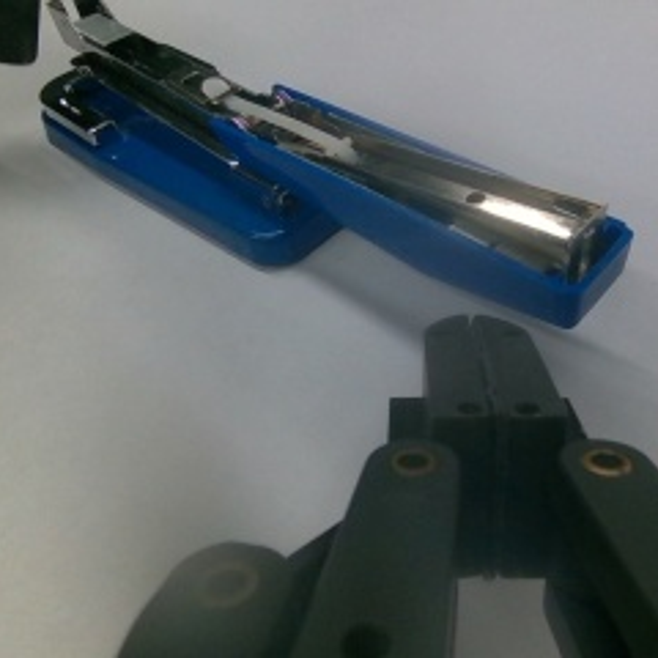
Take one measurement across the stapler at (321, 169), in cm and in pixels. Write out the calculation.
Actual size ~ 4.5 cm
Edges: (284, 263), (345, 111)
Size in the image = sqrt((345 - 284)**2 + (263 - 111)**2) = 164 px
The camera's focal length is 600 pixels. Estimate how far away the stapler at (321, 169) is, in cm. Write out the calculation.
Depth = focal length * actual size / size in the image = 600 * 4.5 / 164 = 16.5 cm
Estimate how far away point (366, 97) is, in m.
0.227
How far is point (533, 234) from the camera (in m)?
0.117
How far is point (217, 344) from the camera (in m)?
0.153
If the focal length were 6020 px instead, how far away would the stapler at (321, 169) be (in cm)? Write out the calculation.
Depth = focal length * actual size / size in the image = 6020 * 4.5 / 164 = 165.2 cm
